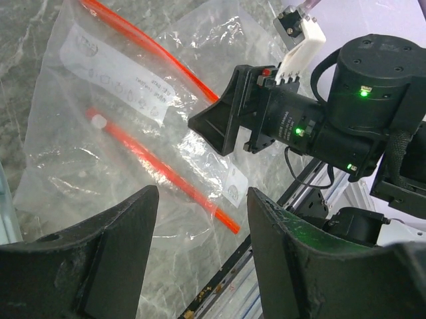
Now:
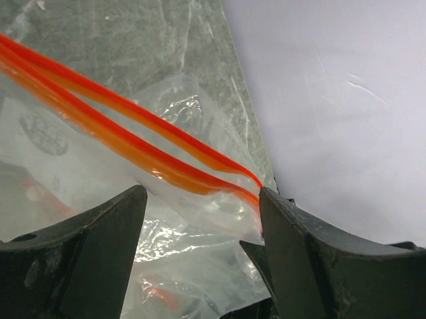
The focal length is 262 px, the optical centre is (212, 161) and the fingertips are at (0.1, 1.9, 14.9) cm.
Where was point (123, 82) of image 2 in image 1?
[161, 13]
